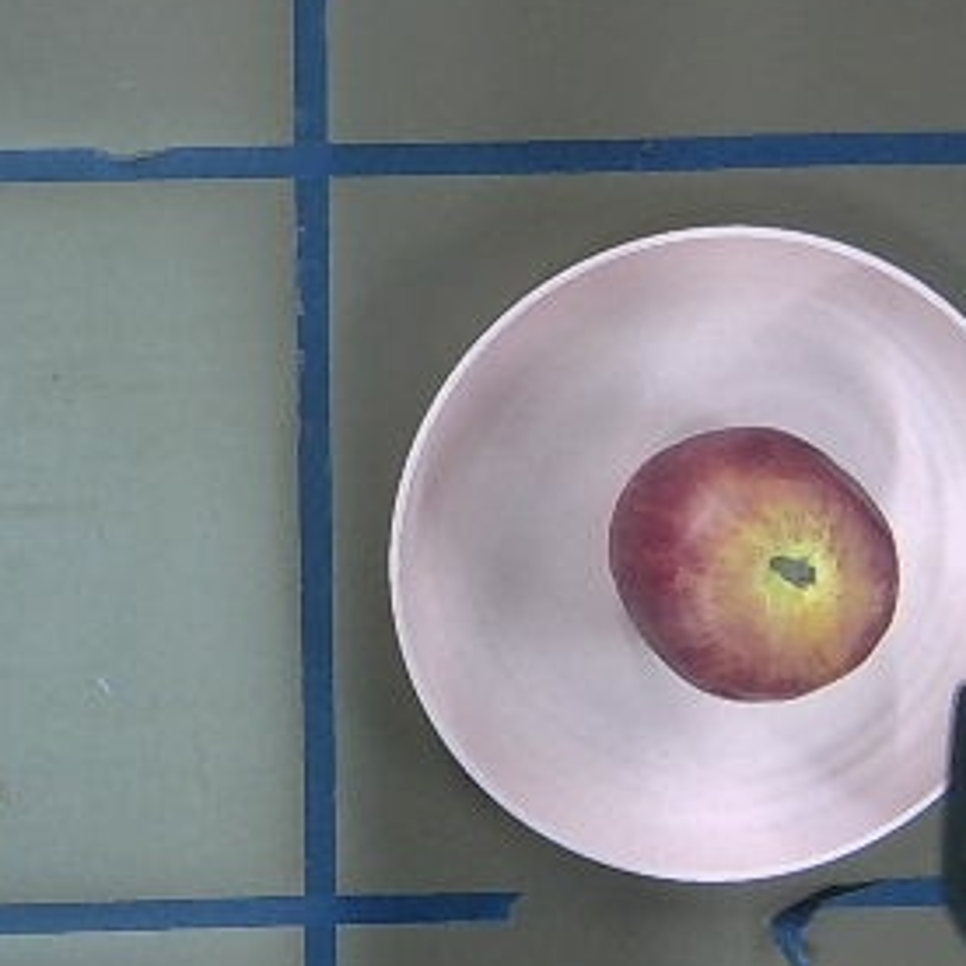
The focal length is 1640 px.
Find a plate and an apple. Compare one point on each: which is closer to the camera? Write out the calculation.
Plate: pixel (516, 624), depth ≈ 50.2 cm
Apple: pixel (754, 561), depth ≈ 43.2 cm
Comparison: 43.2 < 50.2
Closer: apple
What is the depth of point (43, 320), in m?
0.49
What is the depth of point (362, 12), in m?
0.48
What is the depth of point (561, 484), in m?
0.50
